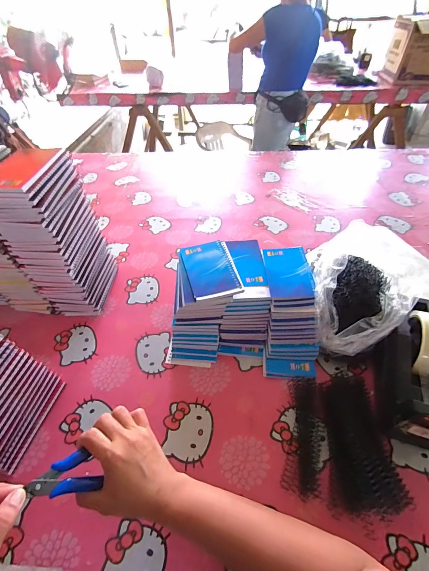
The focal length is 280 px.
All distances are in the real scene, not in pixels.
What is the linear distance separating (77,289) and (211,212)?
436 mm

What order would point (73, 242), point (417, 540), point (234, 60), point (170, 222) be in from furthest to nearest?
1. point (234, 60)
2. point (170, 222)
3. point (73, 242)
4. point (417, 540)

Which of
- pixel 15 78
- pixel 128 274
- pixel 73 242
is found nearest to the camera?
pixel 73 242

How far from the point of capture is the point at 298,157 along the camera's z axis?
41.41 inches

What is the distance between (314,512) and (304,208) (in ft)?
2.255

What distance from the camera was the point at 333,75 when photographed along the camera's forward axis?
177.4 centimetres

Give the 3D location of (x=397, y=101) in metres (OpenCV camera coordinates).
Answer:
(1.088, -1.098, 1.646)

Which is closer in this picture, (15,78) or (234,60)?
(15,78)

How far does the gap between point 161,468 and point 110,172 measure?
967 millimetres

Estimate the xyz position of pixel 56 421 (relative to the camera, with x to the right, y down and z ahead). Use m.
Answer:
(-0.245, 0.209, 0.446)

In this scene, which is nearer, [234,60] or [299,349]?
[299,349]

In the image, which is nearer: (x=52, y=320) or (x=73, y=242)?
(x=73, y=242)

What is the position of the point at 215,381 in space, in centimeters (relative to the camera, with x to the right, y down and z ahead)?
(0.1, 16.0, 48.0)

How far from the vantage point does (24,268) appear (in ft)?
1.600

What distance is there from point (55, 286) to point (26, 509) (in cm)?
32.4

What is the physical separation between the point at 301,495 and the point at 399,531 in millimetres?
115

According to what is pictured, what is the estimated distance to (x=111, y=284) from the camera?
63.0 centimetres

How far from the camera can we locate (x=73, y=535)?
36.3 cm

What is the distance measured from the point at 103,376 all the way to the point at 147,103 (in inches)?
73.23

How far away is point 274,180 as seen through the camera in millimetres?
928

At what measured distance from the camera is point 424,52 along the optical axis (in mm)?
1500

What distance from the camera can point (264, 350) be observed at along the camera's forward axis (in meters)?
0.509

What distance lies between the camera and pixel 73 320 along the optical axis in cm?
57.1
